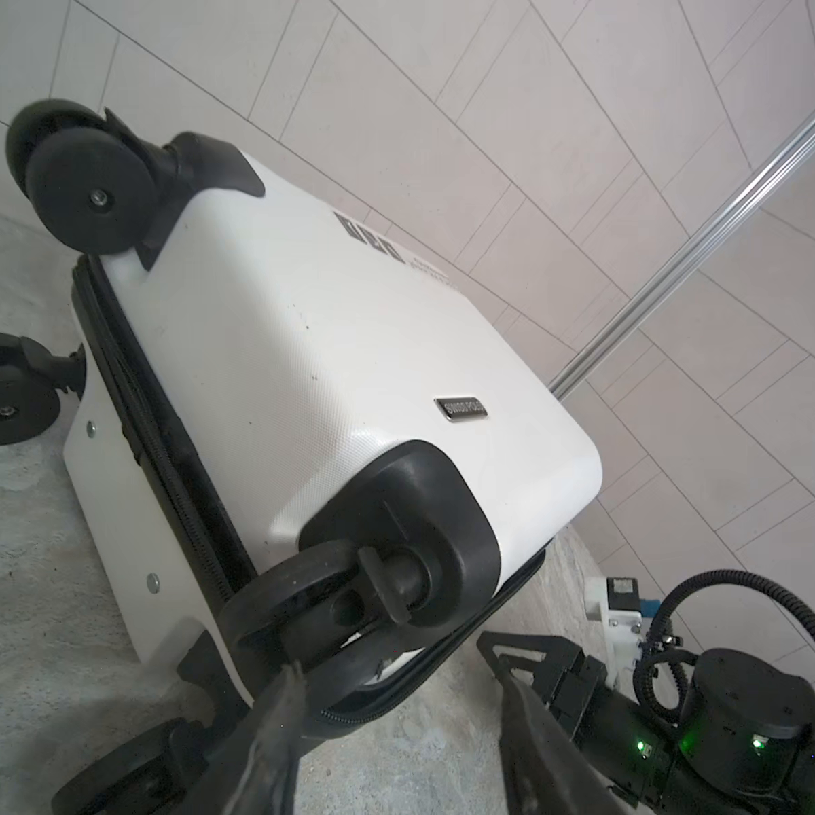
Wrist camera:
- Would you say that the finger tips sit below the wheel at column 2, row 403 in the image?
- Yes.
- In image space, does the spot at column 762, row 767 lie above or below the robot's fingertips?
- In the camera image, the spot at column 762, row 767 is below the robot's fingertips.
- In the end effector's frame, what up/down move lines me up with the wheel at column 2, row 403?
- The TCP, moving up or down in the gripper's own frame to center on the wheel at column 2, row 403, needs to go 2.2 centimetres down.
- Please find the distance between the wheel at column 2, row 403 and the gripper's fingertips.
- The Euclidean distance from the gripper fingertips to the wheel at column 2, row 403 is 31.2 centimetres.
